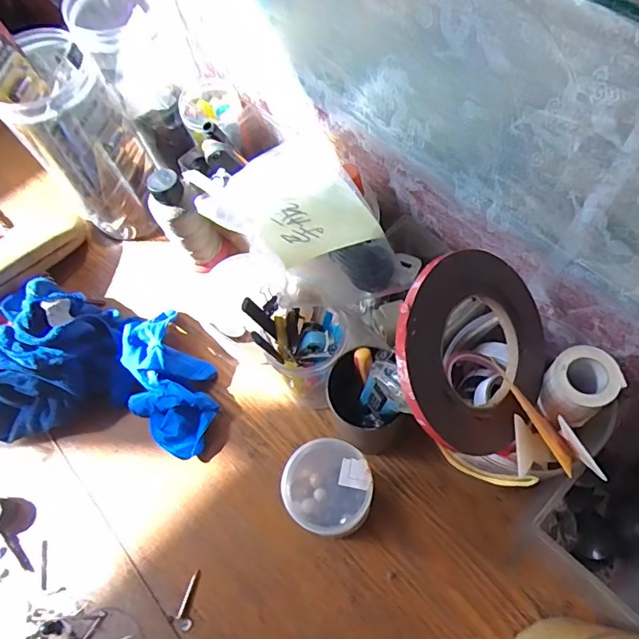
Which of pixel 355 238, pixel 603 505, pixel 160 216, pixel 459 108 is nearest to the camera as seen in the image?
pixel 459 108

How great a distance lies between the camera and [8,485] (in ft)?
1.600

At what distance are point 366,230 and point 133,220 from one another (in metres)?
0.345

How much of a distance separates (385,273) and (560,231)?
0.127 metres

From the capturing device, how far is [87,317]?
1.678 ft

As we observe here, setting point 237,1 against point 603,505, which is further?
point 237,1

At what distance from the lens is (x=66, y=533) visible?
0.466 metres

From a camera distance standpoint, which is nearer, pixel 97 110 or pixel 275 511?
pixel 275 511

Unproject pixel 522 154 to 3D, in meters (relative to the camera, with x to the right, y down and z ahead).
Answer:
(0.132, -0.108, 0.318)

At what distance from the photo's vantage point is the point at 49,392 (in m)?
0.476

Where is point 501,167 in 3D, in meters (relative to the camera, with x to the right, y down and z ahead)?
(0.126, -0.106, 0.339)

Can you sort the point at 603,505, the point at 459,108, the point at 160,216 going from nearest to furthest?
1. the point at 459,108
2. the point at 603,505
3. the point at 160,216

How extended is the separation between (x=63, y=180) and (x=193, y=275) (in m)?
0.177

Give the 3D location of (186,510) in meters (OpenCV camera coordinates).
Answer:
(-0.123, 0.177, 0.462)

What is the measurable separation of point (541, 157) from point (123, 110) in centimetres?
43.8

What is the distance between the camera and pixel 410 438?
464 mm

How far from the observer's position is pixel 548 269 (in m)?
0.365

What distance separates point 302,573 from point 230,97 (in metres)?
0.487

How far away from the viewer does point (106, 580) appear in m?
0.442

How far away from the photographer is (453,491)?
0.448 meters

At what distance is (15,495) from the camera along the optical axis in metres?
0.486

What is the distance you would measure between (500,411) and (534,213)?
0.460ft
